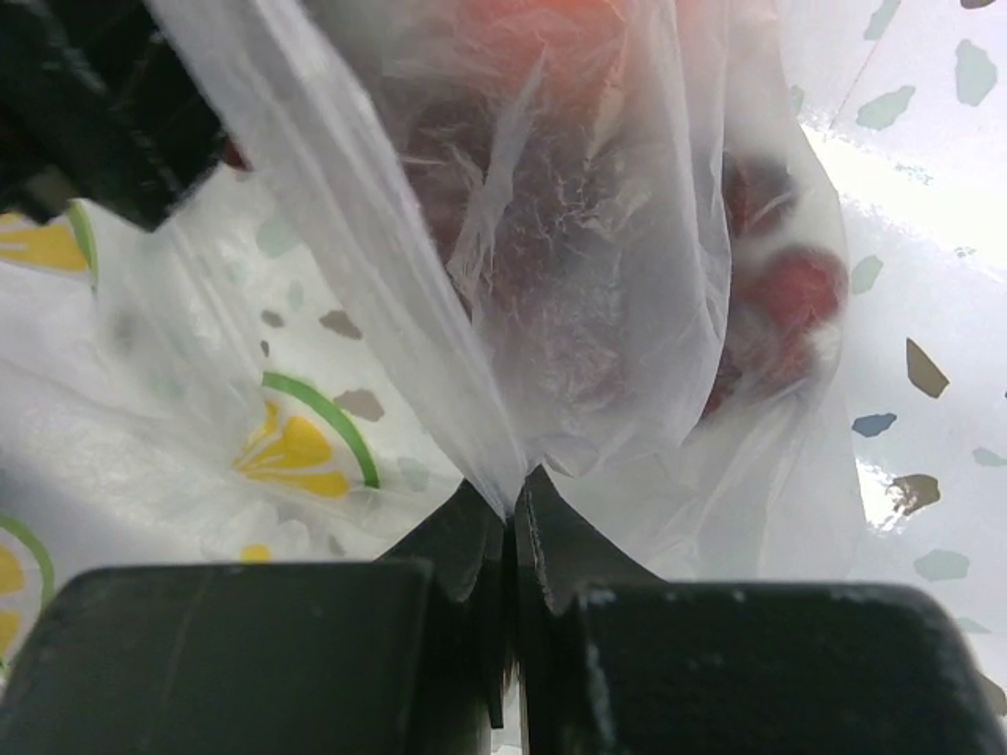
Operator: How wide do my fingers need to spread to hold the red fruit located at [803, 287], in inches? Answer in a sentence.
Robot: To grasp the red fruit located at [803, 287], the gripper must open about 0.9 in.
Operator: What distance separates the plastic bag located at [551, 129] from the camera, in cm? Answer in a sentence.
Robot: The plastic bag located at [551, 129] appears at a camera distance of 19.3 cm.
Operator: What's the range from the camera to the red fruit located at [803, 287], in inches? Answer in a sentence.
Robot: Along the camera's viewing axis, the red fruit located at [803, 287] is 7.1 in out.
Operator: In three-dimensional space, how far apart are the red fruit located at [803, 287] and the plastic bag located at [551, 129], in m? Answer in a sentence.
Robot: The direct distance between the red fruit located at [803, 287] and the plastic bag located at [551, 129] works out to 0.090 m.
